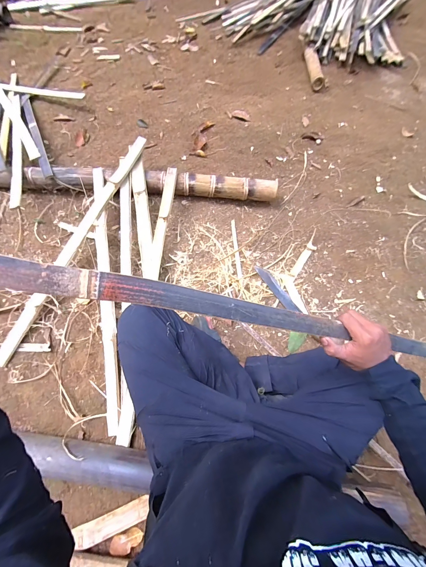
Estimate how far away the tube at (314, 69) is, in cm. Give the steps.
Endpoints: (307, 46), (318, 92)
Actual size ≈ 26.0 cm
Apparent size = √((318 - 307)² + (92 - 46)²) = 47 px
Focal length ≈ 250 px
Depth = focal length · actual size / apparent size = 250 · 26.0 / 47 = 138.3 cm
